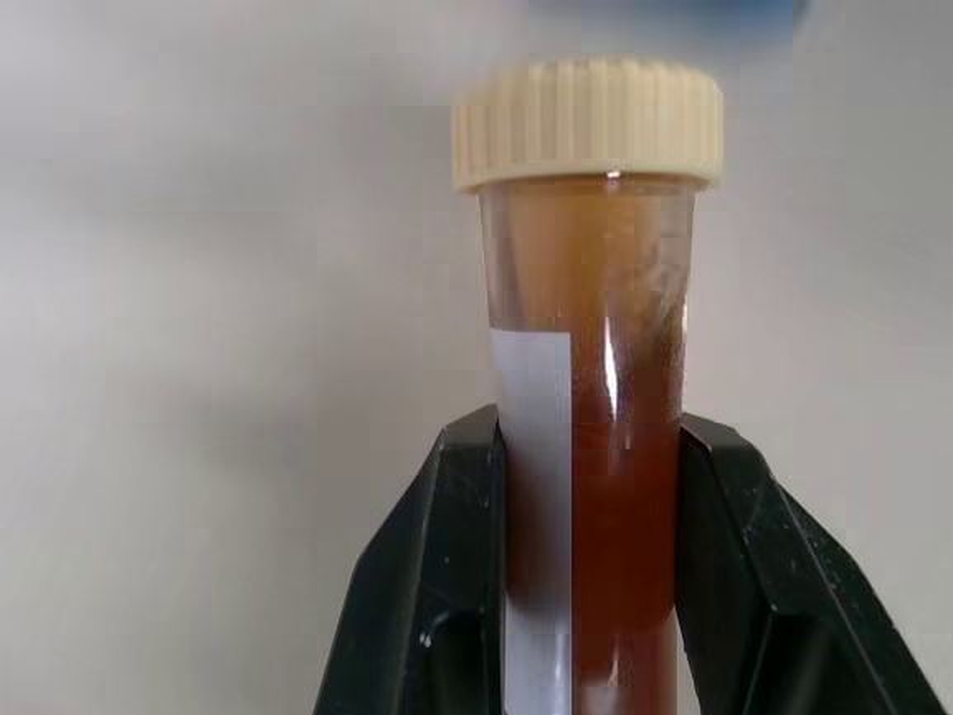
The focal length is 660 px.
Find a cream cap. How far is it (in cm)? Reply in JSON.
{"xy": [592, 114], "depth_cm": 6.6}
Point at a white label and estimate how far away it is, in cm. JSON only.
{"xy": [534, 367], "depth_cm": 7.6}
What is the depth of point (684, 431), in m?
0.083
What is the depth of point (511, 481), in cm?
8.1
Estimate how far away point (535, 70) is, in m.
0.066
